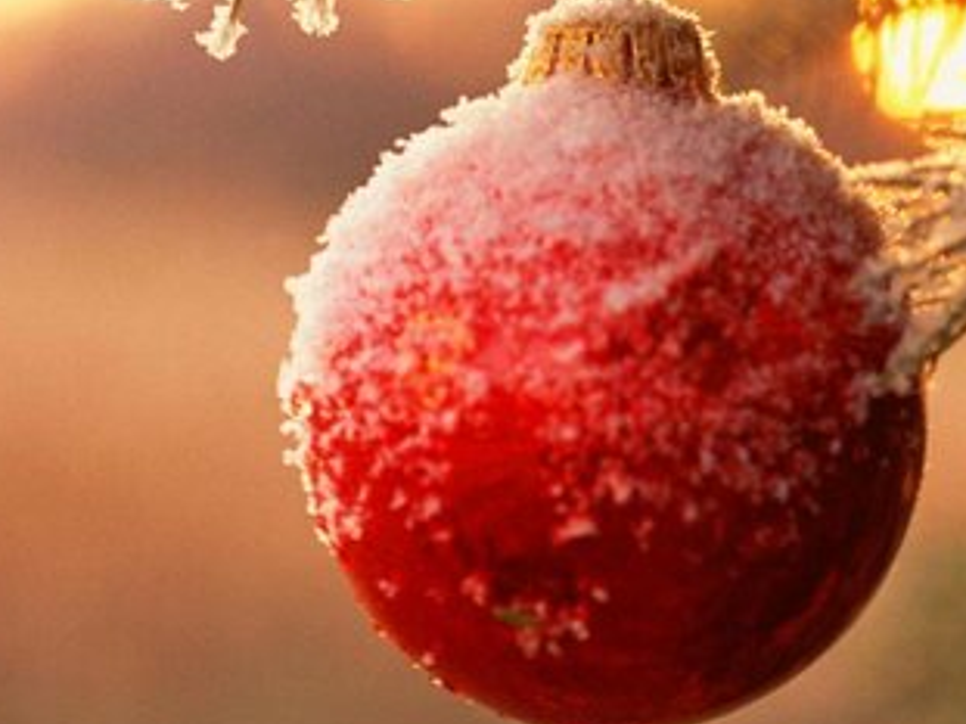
Operator: Tell me the distance between the camera and the gold ornament cap at [619, 45]. Answer in inches.
Robot: 12.4 inches.
Operator: i need the depth for the red christmas ornament at [607, 389]
Answer in inches.
Robot: 11.6 inches.
Operator: Compute the depth of point [489, 439] in camera coordinates. Answer in inches.
Robot: 11.7 inches.
Operator: Find the depth of point [451, 343]. Answer in inches.
Robot: 11.7 inches.
Operator: How far into the scene is point [815, 433], counting from the camera, in inches?
Robot: 11.7 inches.
Operator: What depth does the camera see point [666, 79] at, in inches?
Robot: 12.4 inches.
